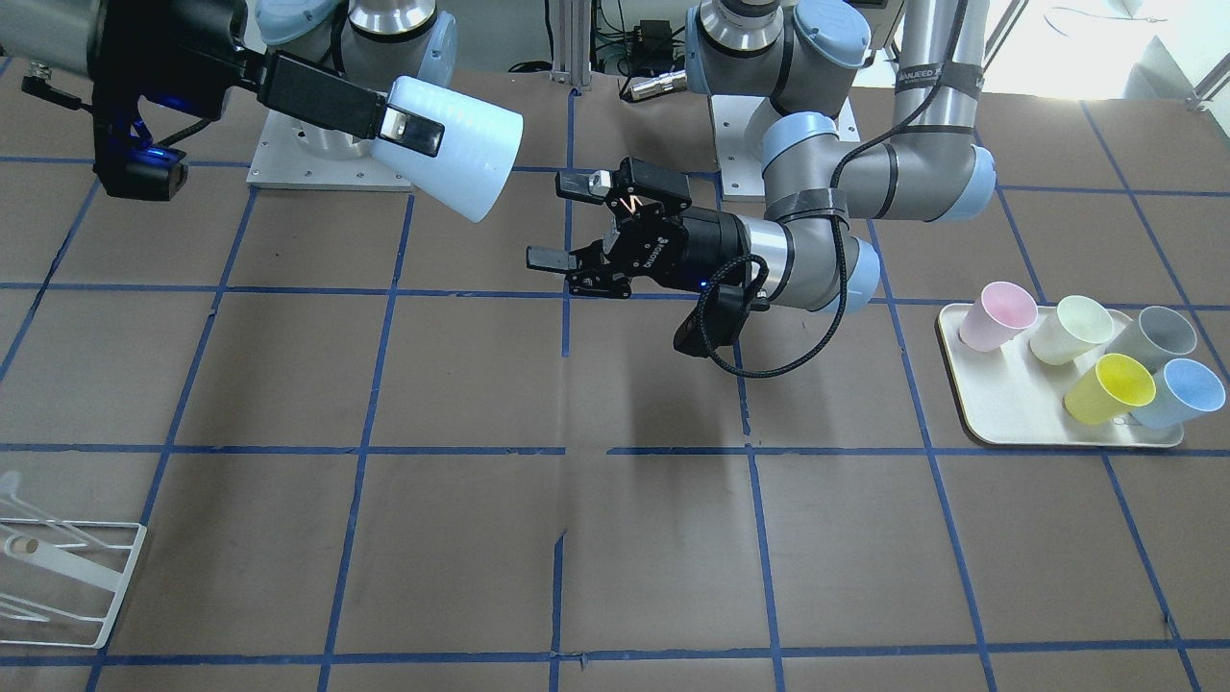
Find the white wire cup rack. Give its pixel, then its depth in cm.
(61, 582), 73.8 cm
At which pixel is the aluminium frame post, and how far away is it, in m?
(572, 19), 1.089 m
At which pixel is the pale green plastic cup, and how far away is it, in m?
(1077, 324), 0.932 m
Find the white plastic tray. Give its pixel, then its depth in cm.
(1008, 397), 91.8 cm
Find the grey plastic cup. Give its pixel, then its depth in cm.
(1156, 336), 90.6 cm
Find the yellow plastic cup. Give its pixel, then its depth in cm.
(1107, 393), 85.0 cm
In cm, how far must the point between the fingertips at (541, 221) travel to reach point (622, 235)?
6.8
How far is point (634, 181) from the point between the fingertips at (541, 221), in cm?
9.1
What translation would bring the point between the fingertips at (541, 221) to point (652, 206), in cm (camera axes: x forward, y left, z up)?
0.5, -9.2, 1.4
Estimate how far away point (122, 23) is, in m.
0.349
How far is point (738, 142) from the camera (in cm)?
111.8
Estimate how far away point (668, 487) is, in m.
0.835
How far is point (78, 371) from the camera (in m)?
0.875
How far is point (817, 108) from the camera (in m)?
1.003
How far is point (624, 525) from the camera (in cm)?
80.8
